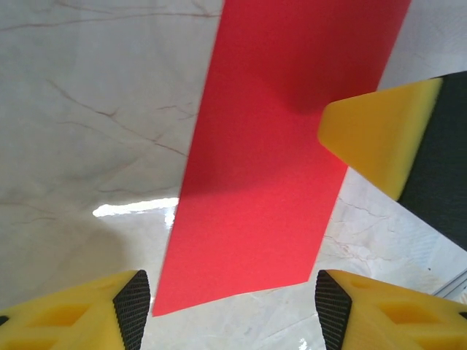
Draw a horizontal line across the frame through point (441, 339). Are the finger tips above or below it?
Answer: above
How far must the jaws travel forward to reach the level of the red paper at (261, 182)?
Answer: 0.039 m
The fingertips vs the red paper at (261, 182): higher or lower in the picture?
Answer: lower
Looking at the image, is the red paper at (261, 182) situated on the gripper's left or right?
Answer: right
